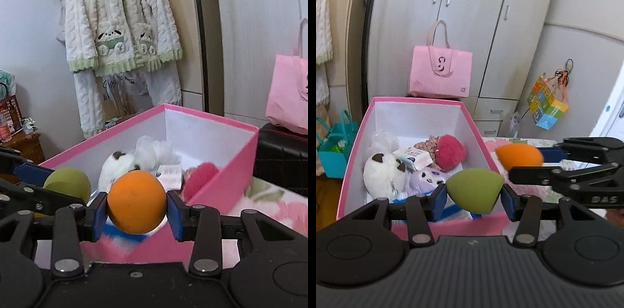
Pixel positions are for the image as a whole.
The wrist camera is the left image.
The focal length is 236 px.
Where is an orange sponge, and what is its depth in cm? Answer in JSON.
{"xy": [137, 201], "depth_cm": 12.8}
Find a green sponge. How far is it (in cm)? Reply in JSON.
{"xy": [68, 182], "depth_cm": 17.5}
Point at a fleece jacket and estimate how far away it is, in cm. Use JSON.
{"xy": [119, 15], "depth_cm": 89.3}
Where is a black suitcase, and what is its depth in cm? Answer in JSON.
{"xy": [296, 163], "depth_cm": 66.4}
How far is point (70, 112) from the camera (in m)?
1.602
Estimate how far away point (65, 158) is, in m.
0.340
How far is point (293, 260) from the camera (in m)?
0.048
